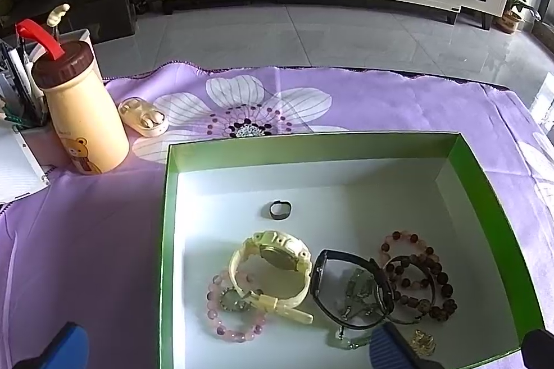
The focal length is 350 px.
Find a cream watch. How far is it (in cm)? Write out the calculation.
Pixel: (282, 251)
Endpoints: (264, 311), (289, 234)
Size in pixels = sqrt((289 - 264)**2 + (311 - 234)**2) = 81 px
True size ~ 6.0 cm
Depth = focal length * true size / size in pixels = 350 * 6.0 / 81 = 25.9 cm
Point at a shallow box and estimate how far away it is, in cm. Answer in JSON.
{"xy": [350, 187], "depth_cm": 32.9}
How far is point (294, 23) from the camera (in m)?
1.426
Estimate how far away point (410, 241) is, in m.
0.292
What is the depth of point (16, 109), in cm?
33.7
